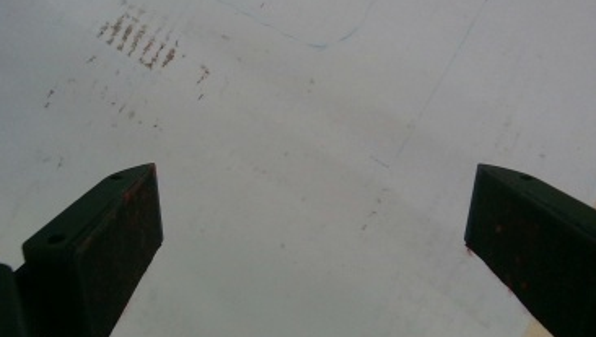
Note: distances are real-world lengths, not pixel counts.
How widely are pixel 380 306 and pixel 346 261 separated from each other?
0.04 metres

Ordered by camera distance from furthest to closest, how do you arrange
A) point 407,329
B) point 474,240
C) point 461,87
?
point 461,87, point 407,329, point 474,240

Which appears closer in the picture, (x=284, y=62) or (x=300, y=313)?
(x=300, y=313)

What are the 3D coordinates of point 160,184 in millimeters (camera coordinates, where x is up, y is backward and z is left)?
(-13, -283, 113)

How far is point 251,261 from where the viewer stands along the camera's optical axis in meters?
0.27

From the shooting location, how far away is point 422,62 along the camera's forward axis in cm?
28.6

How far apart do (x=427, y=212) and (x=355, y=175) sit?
0.06 m

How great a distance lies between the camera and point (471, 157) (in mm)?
273

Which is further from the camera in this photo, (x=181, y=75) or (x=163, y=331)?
(x=181, y=75)

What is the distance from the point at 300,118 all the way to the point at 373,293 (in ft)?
0.47

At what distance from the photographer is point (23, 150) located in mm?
294

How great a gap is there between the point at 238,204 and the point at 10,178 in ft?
0.67

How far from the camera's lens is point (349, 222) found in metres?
0.27

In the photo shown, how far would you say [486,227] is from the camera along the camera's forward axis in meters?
0.09

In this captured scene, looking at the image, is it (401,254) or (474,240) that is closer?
(474,240)

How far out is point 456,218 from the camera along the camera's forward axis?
26.7 centimetres

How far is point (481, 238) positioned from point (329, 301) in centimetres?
18.8

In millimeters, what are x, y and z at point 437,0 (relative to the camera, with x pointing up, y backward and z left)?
(138, -293, -114)

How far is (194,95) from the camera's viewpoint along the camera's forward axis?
29.3cm

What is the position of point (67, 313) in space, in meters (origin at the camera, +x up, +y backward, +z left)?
(-0.025, -0.060, 0.040)

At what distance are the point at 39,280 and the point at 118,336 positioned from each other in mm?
256

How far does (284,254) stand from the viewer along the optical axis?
0.886ft

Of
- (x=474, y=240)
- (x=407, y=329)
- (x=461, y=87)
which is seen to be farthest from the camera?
(x=461, y=87)
